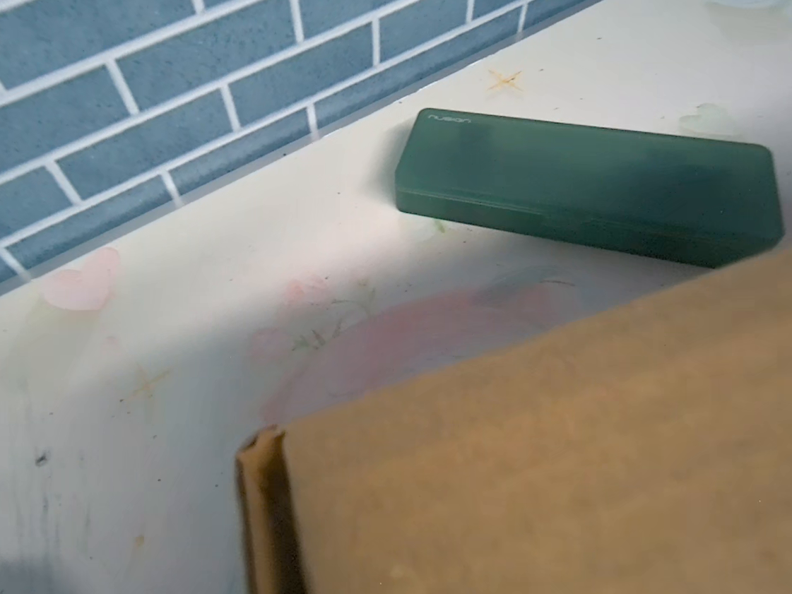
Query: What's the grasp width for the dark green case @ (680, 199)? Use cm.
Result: 7.2cm
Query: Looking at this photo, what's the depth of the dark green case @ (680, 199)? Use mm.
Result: 255mm
